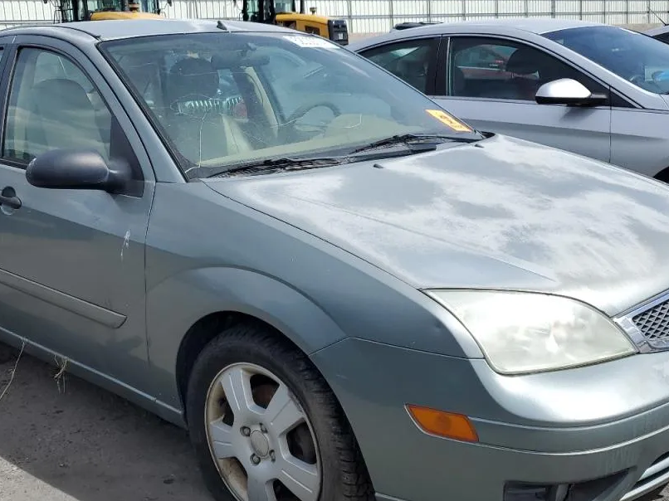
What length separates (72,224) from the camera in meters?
3.16

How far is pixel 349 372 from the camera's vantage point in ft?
7.65

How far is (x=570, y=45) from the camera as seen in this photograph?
576 cm

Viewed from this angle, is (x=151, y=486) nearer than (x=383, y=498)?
No

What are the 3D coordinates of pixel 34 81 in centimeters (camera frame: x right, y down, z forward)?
(-121, -68, 358)

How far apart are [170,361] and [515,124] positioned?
3444 millimetres

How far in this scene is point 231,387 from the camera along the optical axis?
2.69 m

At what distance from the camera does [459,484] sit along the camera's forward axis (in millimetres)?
2284

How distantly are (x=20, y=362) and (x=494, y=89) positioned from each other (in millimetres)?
3422

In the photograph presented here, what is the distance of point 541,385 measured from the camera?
2.21 metres

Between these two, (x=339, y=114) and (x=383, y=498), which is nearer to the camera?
(x=383, y=498)

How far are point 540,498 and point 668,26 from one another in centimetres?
734

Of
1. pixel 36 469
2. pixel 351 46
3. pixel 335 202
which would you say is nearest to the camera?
pixel 335 202

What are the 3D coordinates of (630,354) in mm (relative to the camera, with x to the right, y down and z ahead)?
(764, 270, 2346)

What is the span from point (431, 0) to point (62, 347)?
131 ft

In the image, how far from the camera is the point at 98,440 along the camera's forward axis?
3.46m

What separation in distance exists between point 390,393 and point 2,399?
2.28 m

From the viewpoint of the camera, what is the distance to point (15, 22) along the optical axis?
34.8 m

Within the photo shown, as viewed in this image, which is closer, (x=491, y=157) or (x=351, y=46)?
(x=491, y=157)

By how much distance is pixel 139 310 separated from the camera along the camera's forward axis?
2.96 metres

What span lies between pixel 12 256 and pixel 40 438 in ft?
2.40

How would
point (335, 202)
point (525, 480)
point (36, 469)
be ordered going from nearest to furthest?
point (525, 480)
point (335, 202)
point (36, 469)

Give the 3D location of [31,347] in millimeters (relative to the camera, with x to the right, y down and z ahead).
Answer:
(-1246, 400, 3604)
